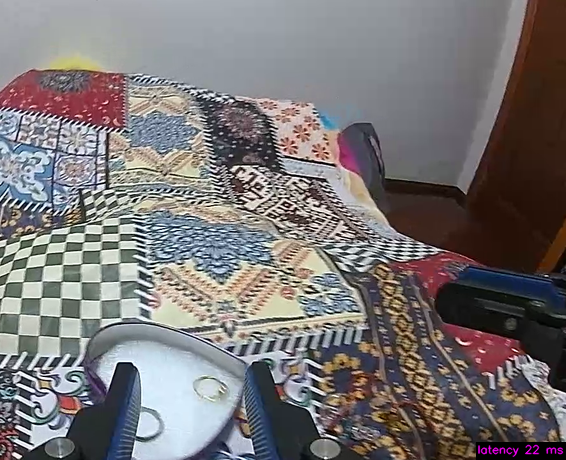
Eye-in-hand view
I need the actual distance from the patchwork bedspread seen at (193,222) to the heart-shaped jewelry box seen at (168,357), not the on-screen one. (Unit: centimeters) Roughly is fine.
That's roughly 16 centimetres.
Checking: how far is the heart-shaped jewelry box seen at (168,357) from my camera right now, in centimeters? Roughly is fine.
Its depth is about 23 centimetres.
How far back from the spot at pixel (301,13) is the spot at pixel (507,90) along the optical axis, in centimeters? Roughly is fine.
Looks like 45 centimetres.
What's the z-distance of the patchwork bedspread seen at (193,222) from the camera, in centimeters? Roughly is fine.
I'd estimate 36 centimetres.
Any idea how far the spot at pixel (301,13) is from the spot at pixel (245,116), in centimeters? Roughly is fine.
I get 92 centimetres.
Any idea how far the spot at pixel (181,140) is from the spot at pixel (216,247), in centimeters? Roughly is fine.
Close to 39 centimetres.
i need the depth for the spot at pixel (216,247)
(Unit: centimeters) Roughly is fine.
It's roughly 33 centimetres from the lens.
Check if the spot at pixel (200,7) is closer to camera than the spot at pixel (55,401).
No.
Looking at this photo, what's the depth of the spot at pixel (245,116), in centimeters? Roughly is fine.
It's 75 centimetres away.
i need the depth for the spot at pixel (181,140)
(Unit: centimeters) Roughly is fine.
Approximately 66 centimetres.
